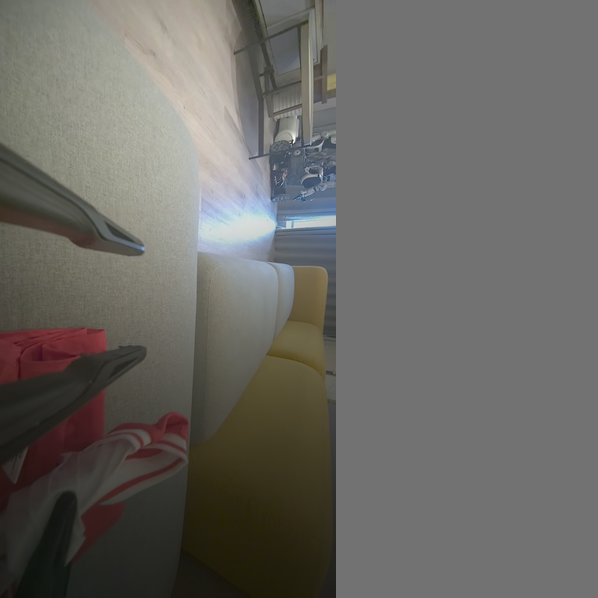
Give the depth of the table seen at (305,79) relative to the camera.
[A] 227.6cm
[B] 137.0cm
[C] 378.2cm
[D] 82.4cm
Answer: [B] 137.0cm
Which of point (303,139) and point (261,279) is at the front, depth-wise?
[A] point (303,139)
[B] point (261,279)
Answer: [B] point (261,279)
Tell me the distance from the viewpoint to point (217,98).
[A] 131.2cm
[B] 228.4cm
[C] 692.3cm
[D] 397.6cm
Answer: [A] 131.2cm
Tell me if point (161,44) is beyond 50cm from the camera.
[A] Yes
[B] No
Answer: [A] Yes
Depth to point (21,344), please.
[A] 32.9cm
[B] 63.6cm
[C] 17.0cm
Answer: [C] 17.0cm
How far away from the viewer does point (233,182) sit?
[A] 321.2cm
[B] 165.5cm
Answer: [B] 165.5cm
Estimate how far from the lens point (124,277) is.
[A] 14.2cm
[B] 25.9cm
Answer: [B] 25.9cm
